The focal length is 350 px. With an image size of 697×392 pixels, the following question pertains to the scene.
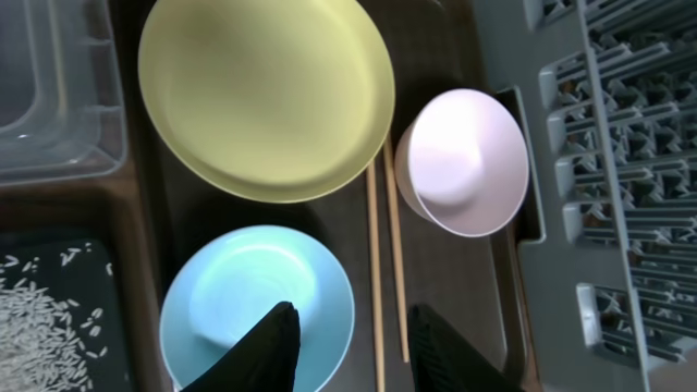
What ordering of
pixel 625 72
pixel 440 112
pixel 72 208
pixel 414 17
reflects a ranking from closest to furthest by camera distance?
pixel 72 208, pixel 440 112, pixel 414 17, pixel 625 72

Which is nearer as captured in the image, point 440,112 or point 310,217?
point 310,217

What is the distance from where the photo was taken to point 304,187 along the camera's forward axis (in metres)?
0.278

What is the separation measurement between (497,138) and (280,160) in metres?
0.191

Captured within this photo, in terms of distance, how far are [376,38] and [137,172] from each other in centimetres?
20.8

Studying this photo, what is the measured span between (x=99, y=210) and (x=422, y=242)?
247 mm

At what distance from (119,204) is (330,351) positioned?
177 millimetres

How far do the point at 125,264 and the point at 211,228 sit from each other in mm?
59

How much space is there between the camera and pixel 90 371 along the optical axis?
227 millimetres

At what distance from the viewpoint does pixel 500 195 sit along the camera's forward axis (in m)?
0.311

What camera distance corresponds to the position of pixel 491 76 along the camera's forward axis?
1.137 feet

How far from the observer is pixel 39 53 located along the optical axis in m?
0.149

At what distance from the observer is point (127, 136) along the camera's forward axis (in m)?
0.240

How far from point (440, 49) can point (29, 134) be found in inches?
12.20

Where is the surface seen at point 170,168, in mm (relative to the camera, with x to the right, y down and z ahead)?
(-128, -20, 249)

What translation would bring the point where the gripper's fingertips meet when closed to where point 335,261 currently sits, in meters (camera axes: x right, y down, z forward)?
(-0.010, 0.012, 0.152)

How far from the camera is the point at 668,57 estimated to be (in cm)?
42.7

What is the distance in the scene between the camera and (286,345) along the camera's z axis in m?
0.088

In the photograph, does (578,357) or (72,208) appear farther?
(578,357)

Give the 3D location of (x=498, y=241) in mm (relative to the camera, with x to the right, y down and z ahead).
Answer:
(143, 44, 344)

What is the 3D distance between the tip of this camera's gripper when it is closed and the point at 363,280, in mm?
204

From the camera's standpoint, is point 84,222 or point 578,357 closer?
point 84,222

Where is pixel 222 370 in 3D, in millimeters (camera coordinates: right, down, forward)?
(-22, 30, 60)

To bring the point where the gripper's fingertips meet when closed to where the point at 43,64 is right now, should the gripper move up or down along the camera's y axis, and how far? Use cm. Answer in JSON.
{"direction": "up", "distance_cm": 8.9}

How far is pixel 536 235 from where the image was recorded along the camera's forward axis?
333 mm

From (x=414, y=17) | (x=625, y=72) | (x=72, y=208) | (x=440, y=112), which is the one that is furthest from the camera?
(x=625, y=72)

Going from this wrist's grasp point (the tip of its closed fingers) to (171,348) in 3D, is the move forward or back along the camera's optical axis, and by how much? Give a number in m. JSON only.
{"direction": "forward", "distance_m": 0.115}
